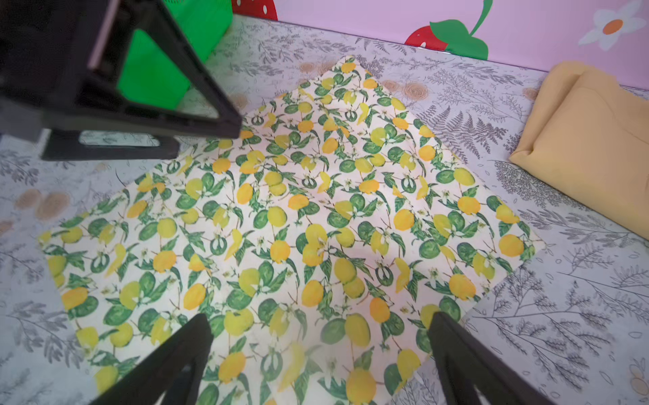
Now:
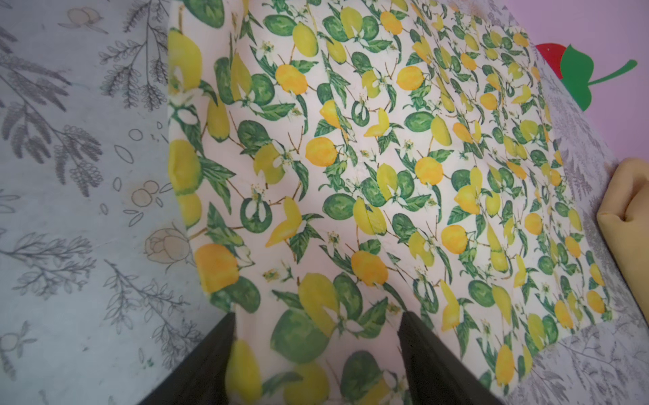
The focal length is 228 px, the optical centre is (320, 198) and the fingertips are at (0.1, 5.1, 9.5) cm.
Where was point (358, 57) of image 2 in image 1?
[208, 206]
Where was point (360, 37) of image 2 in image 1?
[204, 192]
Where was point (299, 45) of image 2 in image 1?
[163, 234]
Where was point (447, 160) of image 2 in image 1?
[287, 235]
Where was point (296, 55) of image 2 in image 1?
[163, 241]
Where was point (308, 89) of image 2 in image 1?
[177, 258]
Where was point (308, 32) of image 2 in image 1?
[167, 220]
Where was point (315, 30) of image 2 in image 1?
[172, 215]
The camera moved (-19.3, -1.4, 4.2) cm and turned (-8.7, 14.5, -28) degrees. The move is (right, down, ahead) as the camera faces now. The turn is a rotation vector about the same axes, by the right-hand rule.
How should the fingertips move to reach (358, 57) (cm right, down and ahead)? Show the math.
Match in image 1: (208, 206)
Lens distortion: small
Without the rotation = (208, 206) rotated by (8.7, -14.5, 28) degrees = (143, 90)
Disparity in x = 143 - 358 = -215 px
Pixels from centre = 143 - 320 = -177 px
Depth = (focal length × move right - pixels from centre × move ahead) / disparity = (228 × (-19.3) - (-177) × 4.2) / (-215) = (-4400.4 - (-743.4)) / (-215) = -3657 / (-215) = 17.0 cm
Right of the camera ≈ 2.9 cm
Down from the camera ≈ -9.8 cm
Offset = (right, down, depth) - fingertips = (2.9, -9.8, 17.0) - (0.1, 5.1, 9.5) = (2.8, -14.9, 7.5) cm
Would closing now pinch that exact spot? no
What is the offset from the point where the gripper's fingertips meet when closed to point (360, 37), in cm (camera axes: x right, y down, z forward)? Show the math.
Match in image 1: (204, 192)
Lens distortion: small
Without the rotation = (204, 192) rotated by (8.7, -14.5, 28) degrees = (145, 71)
Disparity in x = 145 - 360 = -215 px
Pixels from centre = 145 - 320 = -175 px
Depth = (focal length × move right - pixels from centre × move ahead) / disparity = (228 × (-19.3) - (-175) × 4.2) / (-215) = (-4400.4 - (-735)) / (-215) = -3665.4 / (-215) = 17.0 cm
Right of the camera ≈ 3.0 cm
Down from the camera ≈ -11.3 cm
Offset = (right, down, depth) - fingertips = (3.0, -11.3, 17.0) - (0.1, 5.1, 9.5) = (2.9, -16.4, 7.5) cm
Would closing now pinch that exact spot? no
